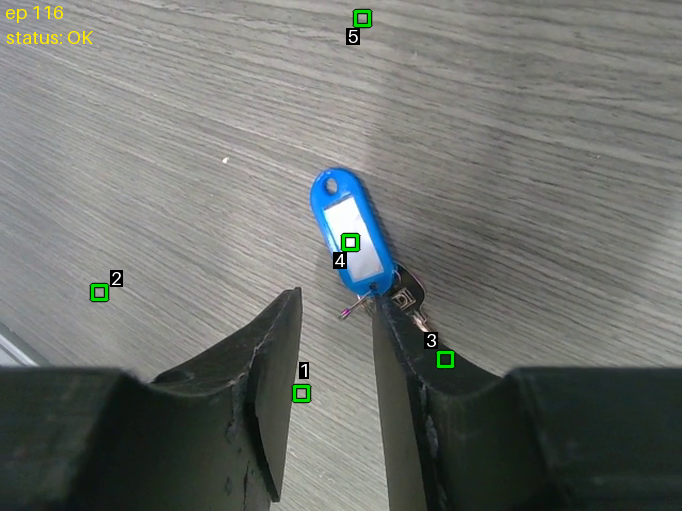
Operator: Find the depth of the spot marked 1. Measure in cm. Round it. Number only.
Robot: 19
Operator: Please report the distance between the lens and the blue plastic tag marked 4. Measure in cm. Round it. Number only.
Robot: 15
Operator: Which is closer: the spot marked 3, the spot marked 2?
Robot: spot marked 3
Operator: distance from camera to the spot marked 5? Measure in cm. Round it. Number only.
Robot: 13
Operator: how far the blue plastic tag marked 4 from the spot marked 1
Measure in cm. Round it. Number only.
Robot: 8
